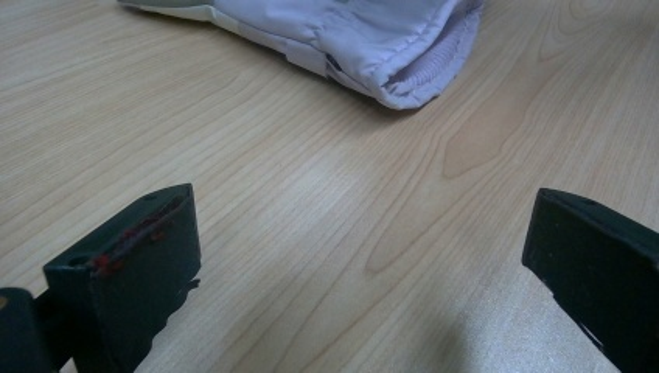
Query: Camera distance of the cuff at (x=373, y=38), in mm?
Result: Around 163 mm.
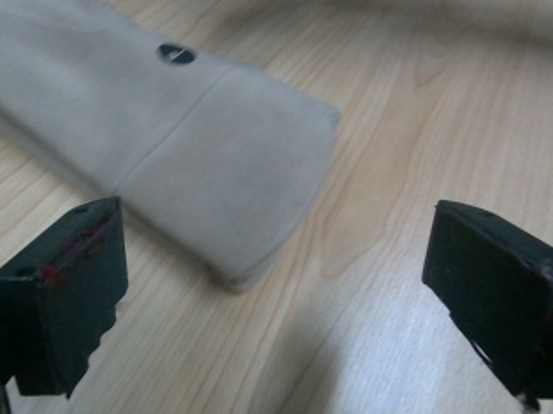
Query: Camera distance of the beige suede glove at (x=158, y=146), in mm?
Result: Around 137 mm.
